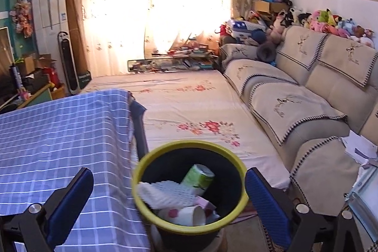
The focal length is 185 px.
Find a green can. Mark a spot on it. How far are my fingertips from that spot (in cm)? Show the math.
Where the fingertips would meet: at (170, 169), depth ≈ 12.9 cm
Green can: at (198, 176), depth ≈ 40.0 cm
Forward = object depth − fingertip depth = 40.0 − 12.9 = 27.1 cm
Right of the fingertips ≈ 6.6 cm
Down from the fingertips ≈ 9.3 cm
Distance = √(forward² + right² + down²) = √(27.1² + 6.6² + 9.3²) = 29.4 cm
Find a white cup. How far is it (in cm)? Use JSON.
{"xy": [185, 216], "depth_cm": 31.4}
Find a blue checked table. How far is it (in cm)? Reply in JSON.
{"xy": [35, 162], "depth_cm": 31.6}
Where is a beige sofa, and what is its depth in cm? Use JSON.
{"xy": [305, 102], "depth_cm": 93.7}
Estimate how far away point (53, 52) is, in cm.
213.2
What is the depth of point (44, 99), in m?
1.879
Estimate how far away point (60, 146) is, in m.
0.361
